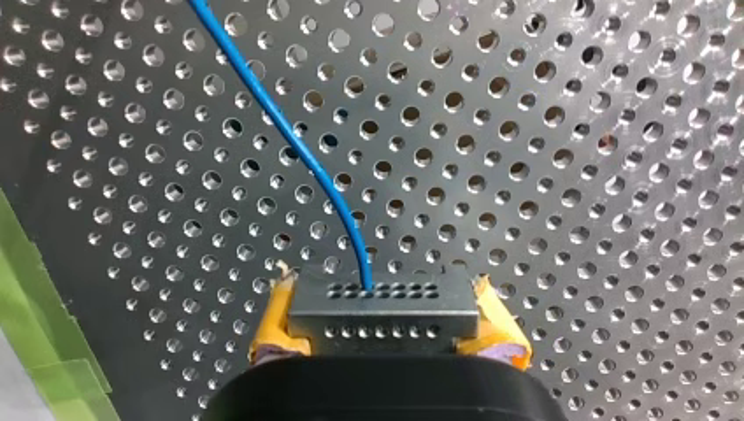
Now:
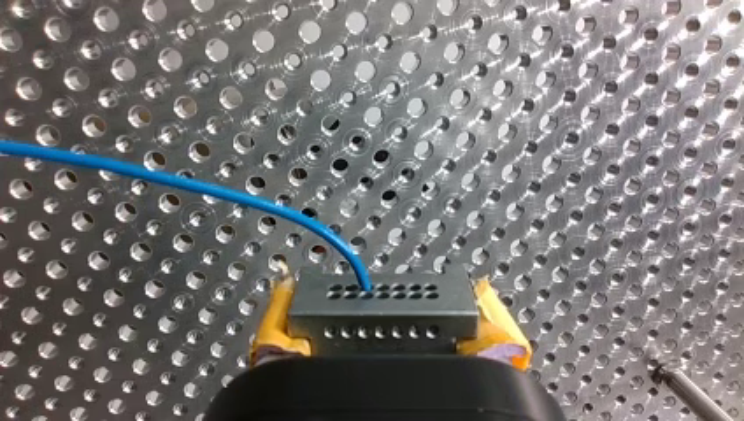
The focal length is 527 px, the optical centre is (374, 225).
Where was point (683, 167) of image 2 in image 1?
out of view
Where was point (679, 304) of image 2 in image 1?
out of view
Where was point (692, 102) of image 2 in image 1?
out of view
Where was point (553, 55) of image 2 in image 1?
out of view
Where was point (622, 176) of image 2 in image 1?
out of view
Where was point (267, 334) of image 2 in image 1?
on the gripper
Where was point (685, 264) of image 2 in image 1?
out of view
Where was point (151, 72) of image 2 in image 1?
out of view
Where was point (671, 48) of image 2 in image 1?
out of view
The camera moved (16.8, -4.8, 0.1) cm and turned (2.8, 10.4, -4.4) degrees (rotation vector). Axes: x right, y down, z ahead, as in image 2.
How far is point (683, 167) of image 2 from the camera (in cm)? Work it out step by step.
Same point in image 1: out of view, so can't triangulate
Estimated depth: about 26.4 cm
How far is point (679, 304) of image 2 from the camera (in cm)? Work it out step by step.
Same point in image 1: out of view, so can't triangulate
Estimated depth: about 29.1 cm
